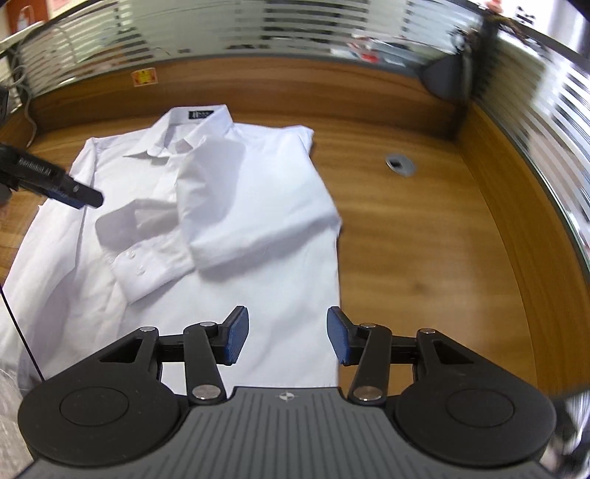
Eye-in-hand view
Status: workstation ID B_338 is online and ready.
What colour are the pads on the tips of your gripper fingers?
The pads on my fingertips are blue.
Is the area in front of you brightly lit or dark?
Brightly lit
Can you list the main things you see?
Shirt, wooden table, striped glass panels, black gripper, another robot arm's tip, round cable grommet
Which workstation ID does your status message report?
The status message reports workstation ID B_338.
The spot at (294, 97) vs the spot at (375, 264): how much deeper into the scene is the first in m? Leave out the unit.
0.165
